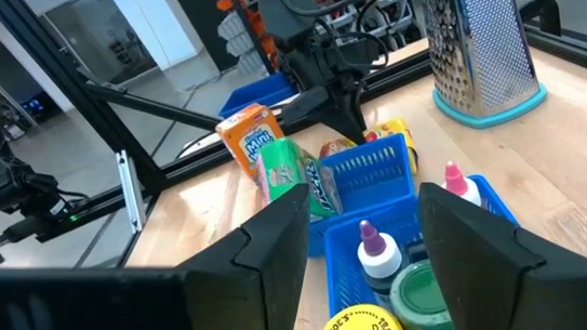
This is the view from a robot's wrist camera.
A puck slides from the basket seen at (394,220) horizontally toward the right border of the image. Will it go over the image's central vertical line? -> no
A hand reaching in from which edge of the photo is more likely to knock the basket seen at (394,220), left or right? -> right
